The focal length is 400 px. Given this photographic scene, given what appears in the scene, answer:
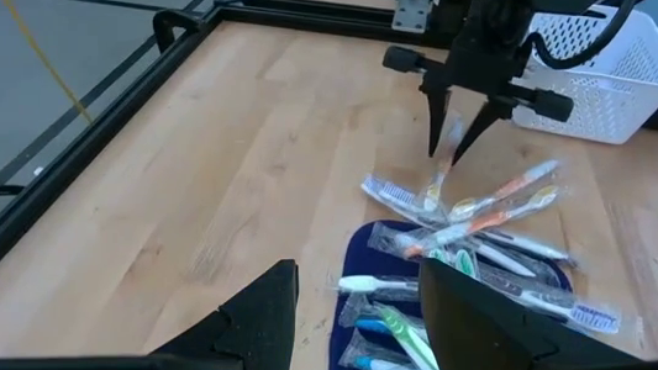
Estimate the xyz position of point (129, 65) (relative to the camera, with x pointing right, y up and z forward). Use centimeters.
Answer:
(-110.4, 65.7, 219.4)

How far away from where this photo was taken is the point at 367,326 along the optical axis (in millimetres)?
299

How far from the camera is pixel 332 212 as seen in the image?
38.8 cm

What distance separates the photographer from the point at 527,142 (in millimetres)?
474

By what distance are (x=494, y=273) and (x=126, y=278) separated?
1.013 feet

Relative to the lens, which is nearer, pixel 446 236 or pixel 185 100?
pixel 446 236

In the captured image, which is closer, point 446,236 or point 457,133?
point 446,236

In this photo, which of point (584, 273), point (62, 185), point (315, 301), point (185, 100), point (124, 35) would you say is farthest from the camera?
point (124, 35)

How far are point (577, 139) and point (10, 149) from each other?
2.066 metres

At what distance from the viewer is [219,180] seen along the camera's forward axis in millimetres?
413

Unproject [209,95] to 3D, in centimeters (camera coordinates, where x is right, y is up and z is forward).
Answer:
(-15.5, 11.5, 51.6)

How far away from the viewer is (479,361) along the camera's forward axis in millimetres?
72

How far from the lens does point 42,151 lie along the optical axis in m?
1.689

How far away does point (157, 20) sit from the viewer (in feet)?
1.991

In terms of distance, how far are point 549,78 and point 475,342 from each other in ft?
1.403

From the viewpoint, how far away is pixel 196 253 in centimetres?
34.9

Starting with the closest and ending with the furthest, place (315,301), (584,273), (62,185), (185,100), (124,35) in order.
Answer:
(315,301)
(584,273)
(62,185)
(185,100)
(124,35)

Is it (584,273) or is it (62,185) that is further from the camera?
(62,185)

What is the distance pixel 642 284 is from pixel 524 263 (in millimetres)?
104

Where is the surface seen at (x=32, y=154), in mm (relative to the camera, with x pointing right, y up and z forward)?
(-1269, 130, 1668)

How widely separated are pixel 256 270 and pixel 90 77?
2243 millimetres

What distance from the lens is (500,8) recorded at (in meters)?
0.344

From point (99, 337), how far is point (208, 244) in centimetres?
11.0
